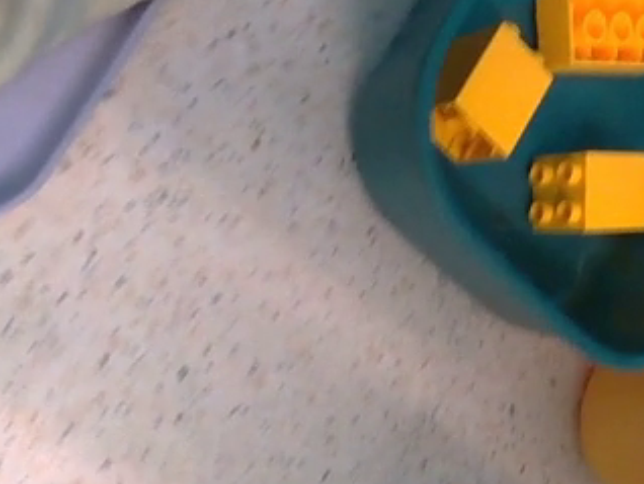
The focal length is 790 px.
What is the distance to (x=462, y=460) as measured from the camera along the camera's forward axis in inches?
13.18

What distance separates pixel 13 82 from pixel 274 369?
13.1 centimetres

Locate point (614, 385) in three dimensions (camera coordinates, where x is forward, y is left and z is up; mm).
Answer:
(339, -129, -63)

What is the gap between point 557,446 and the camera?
361 millimetres

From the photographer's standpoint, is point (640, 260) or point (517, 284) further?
point (640, 260)

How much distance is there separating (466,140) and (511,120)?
20 mm

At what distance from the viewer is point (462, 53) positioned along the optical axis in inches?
12.05

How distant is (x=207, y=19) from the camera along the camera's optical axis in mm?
280

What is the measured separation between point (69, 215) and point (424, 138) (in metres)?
0.116

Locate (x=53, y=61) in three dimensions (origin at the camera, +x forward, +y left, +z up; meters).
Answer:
(0.247, 0.081, 0.054)

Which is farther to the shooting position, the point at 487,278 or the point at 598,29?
the point at 598,29

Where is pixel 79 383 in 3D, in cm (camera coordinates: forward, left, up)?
(25.9, 8.0, -4.7)

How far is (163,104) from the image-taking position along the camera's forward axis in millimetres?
273

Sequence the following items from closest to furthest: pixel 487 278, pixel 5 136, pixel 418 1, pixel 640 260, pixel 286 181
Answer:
pixel 5 136 → pixel 487 278 → pixel 286 181 → pixel 418 1 → pixel 640 260

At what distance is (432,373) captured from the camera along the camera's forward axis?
32.7cm

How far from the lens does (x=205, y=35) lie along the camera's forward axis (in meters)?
0.280

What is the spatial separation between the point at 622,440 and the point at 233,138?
0.667 ft

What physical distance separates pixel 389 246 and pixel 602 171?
9.3cm

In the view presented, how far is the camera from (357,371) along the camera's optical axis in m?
0.309

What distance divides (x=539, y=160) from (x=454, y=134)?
5.1cm

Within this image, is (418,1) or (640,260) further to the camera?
(640,260)

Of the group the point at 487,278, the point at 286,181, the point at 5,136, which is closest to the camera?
the point at 5,136

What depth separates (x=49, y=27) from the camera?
0.231m
